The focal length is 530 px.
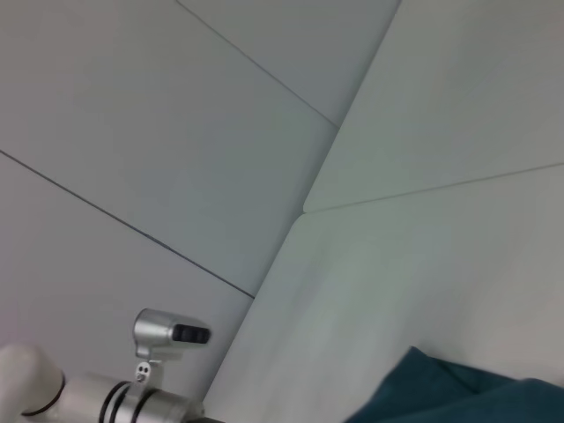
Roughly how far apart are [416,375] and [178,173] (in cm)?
57.2

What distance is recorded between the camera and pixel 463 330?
510 millimetres

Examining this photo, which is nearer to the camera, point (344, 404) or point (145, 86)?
point (344, 404)

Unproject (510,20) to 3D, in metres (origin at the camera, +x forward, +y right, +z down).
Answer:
(0.750, 0.311, -0.269)

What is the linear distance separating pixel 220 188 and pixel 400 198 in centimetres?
36.3

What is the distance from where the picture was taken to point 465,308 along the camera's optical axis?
0.522 meters

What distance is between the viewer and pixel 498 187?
0.580 meters

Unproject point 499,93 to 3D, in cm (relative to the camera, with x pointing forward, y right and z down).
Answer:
(67.6, 26.6, -15.1)

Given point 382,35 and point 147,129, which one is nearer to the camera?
point 147,129

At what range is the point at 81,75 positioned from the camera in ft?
2.861

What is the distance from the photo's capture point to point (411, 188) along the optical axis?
0.725m

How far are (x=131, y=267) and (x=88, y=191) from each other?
0.142 m

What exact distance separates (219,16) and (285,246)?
43.7cm

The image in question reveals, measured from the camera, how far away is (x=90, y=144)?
87.5 cm

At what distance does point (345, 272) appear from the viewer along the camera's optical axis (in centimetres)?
75.6

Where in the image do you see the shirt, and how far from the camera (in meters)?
(459,397), 0.471 meters

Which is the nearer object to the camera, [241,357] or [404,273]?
[404,273]

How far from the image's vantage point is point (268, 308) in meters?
0.911
